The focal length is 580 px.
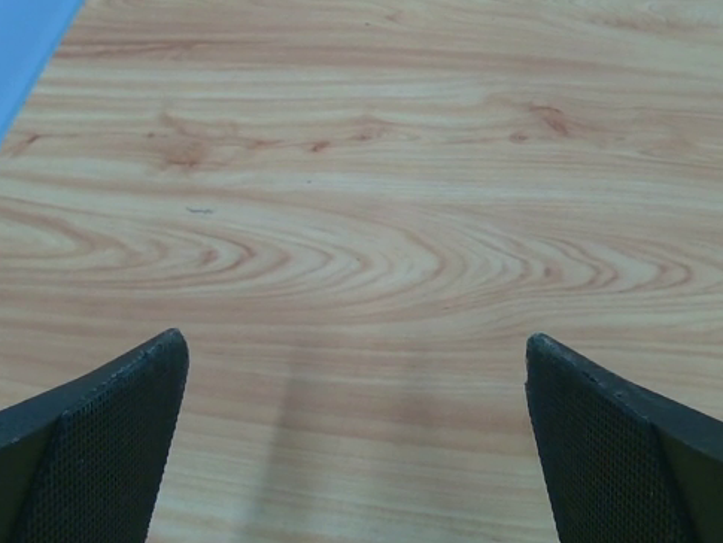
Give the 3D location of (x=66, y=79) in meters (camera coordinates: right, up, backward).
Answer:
(-0.171, 0.111, -0.333)

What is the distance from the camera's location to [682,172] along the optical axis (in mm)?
260

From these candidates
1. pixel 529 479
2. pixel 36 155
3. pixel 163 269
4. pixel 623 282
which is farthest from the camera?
pixel 36 155

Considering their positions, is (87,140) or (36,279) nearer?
(36,279)

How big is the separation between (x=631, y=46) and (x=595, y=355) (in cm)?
17.6

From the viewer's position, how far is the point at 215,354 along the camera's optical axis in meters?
0.239

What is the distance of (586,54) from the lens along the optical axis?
0.302 metres

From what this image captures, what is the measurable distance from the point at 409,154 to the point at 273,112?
0.253 ft

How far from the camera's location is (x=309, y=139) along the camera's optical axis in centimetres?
29.2

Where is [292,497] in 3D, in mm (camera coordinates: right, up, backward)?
(-25, -81, -208)

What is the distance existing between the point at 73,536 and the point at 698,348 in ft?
0.712

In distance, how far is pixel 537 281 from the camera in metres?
0.241

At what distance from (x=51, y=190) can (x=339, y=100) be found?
6.05 inches

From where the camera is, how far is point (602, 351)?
22.3 cm

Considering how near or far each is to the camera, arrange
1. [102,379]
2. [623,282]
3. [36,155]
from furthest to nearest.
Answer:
[36,155]
[623,282]
[102,379]

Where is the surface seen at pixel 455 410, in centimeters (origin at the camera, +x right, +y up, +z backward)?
(3.5, -5.2, -21.8)

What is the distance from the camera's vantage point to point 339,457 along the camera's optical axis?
21.3cm

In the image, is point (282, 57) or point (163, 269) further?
point (282, 57)

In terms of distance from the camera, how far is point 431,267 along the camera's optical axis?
0.249 m

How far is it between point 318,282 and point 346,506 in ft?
0.301

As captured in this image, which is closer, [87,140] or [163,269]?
[163,269]

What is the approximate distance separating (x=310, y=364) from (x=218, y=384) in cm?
3.8

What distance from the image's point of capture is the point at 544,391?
133 mm
